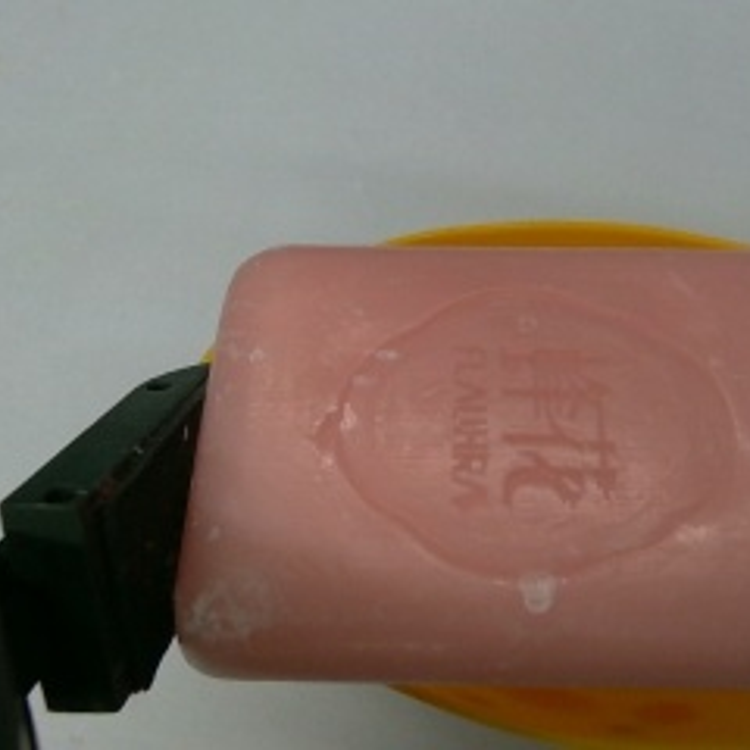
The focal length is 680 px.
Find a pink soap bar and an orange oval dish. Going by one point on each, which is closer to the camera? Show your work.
Pink soap bar: at (529, 479), depth ~ 7.2 cm
Orange oval dish: at (607, 720), depth ~ 9.4 cm
Depths: 7.2 < 9.4
Closer: pink soap bar
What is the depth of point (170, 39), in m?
0.220
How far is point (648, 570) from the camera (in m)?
0.069
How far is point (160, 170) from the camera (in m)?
0.203
